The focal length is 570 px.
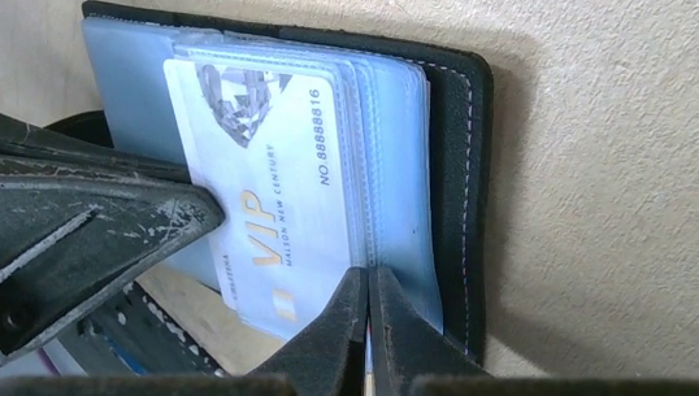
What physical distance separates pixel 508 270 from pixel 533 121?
0.04m

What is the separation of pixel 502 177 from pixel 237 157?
0.07 meters

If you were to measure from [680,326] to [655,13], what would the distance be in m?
0.06

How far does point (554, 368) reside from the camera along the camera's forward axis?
0.429ft

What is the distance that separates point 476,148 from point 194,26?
9.3cm

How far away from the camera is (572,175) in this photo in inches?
4.38

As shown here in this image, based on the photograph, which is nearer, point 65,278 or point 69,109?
point 65,278

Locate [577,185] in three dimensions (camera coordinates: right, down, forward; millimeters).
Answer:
(46, -3, 111)

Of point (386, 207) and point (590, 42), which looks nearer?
point (590, 42)

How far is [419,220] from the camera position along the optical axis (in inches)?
5.17

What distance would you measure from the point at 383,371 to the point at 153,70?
12.6 centimetres

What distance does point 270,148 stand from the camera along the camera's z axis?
0.15 metres

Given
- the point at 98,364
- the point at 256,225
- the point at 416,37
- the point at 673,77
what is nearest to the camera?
the point at 673,77

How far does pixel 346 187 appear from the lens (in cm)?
13.7

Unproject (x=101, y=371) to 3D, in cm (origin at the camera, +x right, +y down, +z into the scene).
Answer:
(-15.4, 10.9, 35.3)

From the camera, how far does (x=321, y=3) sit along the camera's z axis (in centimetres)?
13.9

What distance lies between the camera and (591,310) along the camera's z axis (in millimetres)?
119

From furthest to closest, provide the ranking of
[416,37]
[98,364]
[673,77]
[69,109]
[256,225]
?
[98,364] → [69,109] → [256,225] → [416,37] → [673,77]

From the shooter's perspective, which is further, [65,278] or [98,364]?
[98,364]

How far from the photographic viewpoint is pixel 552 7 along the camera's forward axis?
0.337 ft

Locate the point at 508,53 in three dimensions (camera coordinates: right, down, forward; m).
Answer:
(0.032, -0.028, 0.111)

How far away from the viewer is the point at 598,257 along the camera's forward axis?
11.3 centimetres
